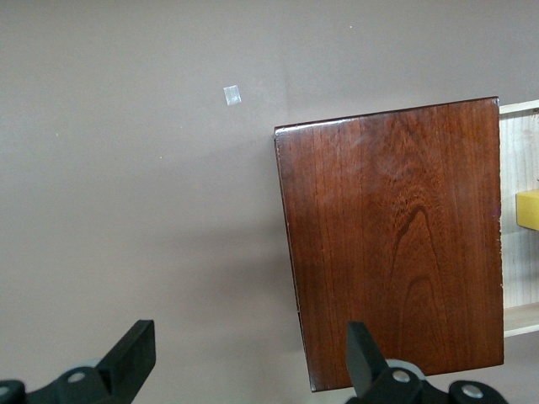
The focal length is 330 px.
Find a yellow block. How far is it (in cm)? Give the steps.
Position in the image: (526, 199)
Edges: (527, 191), (527, 227)
Size in the image = 227 - 191 = 36 px
Real size ~ 5.2 cm
Distance = focal length * real size / size in the image = 330 * 5.2 / 36 = 47.7 cm
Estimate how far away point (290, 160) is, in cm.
37.0
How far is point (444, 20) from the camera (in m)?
0.542
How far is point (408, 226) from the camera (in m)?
0.386
